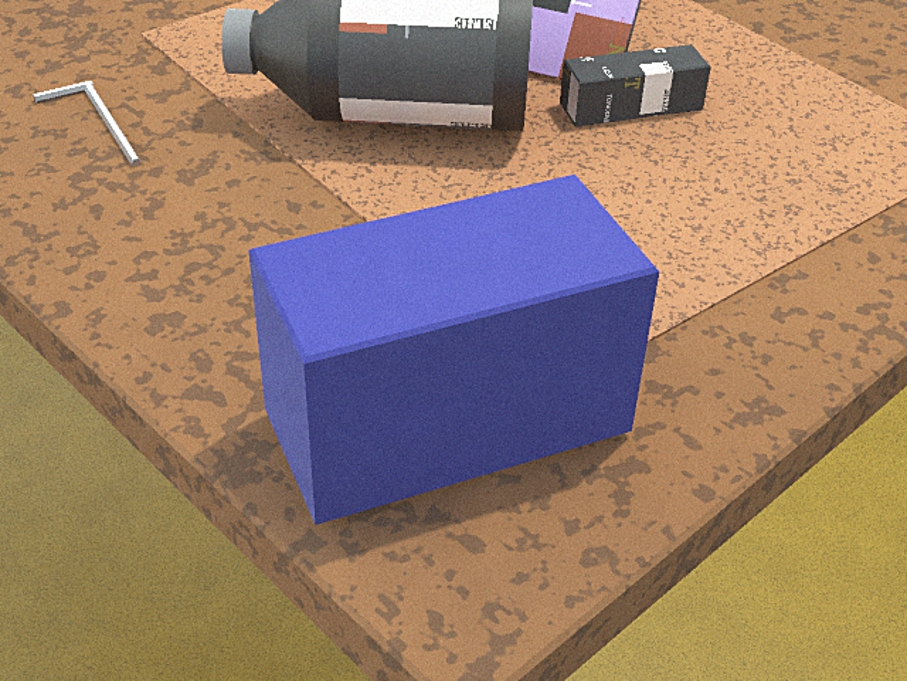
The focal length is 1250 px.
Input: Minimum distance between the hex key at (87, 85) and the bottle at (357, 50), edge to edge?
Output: approx. 2.2 in
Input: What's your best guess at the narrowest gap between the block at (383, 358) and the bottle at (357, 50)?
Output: approx. 4.8 in
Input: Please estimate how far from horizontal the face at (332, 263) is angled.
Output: approx. 0 degrees
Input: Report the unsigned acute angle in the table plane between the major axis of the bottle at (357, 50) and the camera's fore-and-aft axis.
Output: approx. 88 degrees
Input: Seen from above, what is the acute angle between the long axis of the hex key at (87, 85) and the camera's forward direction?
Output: approx. 30 degrees
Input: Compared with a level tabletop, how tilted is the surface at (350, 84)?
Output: approx. 89 degrees
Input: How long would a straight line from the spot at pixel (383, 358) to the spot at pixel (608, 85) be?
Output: approx. 10.5 in
